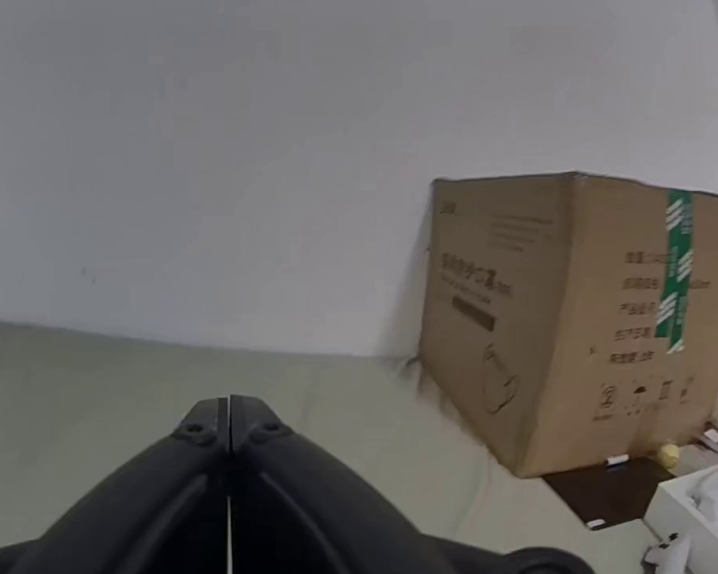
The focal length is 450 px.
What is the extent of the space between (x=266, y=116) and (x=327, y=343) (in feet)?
2.055

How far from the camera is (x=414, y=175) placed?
1.188m

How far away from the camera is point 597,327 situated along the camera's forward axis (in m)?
0.687

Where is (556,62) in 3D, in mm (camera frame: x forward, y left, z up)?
(1217, -651, 640)

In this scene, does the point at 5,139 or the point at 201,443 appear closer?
the point at 201,443

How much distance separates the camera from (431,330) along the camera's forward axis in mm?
1200

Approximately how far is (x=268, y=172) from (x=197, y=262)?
0.298 metres

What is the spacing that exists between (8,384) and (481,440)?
93.2 cm

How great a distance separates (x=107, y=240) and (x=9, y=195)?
0.330 m

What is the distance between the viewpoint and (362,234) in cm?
119.0

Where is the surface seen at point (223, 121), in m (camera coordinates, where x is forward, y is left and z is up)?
(1.050, 0.333, 0.420)

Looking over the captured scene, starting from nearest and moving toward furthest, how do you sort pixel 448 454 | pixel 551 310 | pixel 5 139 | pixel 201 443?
pixel 201 443
pixel 551 310
pixel 448 454
pixel 5 139

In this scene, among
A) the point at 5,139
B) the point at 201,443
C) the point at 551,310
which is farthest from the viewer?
the point at 5,139

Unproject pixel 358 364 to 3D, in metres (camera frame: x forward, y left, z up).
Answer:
(1.185, -0.004, -0.201)

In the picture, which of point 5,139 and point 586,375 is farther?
point 5,139

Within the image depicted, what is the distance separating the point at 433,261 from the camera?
3.997 ft

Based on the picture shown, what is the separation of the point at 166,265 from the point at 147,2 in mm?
726

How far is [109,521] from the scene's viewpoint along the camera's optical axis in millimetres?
60

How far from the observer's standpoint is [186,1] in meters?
0.958

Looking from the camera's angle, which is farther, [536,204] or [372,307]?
[372,307]

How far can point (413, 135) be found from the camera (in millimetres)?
1166

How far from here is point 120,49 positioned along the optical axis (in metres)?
0.944

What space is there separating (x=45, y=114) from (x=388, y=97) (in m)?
0.944
